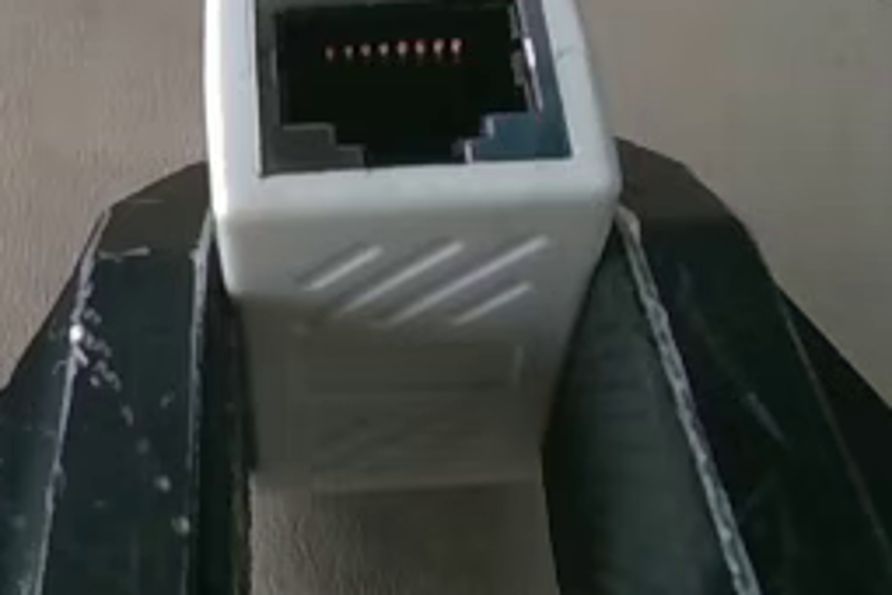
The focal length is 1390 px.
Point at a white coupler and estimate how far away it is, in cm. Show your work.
Pixel: (400, 222)
Edges: (216, 230), (614, 204)
Size in pixels = √((614 − 216)² + (230 − 204)²) = 399 px
Actual size ≈ 2.0 cm
Depth = focal length × actual size ÷ size in pixels = 1390 × 2.0 ÷ 399 = 7.0 cm
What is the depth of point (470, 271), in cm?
7.2
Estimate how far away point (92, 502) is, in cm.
6.1
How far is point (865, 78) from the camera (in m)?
0.119
